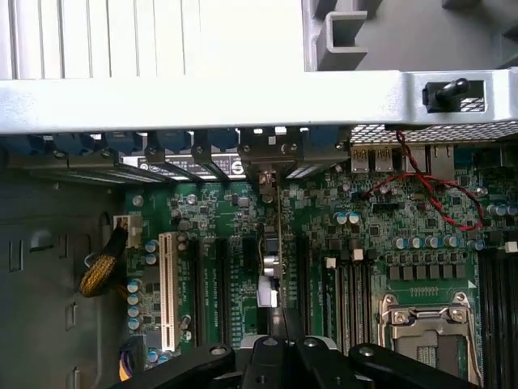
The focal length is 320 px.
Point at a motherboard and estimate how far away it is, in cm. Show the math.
Location: (376, 271)
Edges: (127, 273), (480, 273)
Apparent span = 480 - 127 = 353 px
Real span ≈ 27.6 cm
Distance = focal length × real span / apparent span = 320 × 27.6 / 353 = 25.0 cm
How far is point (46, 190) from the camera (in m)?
0.166
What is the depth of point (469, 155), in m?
0.243
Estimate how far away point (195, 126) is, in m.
0.098
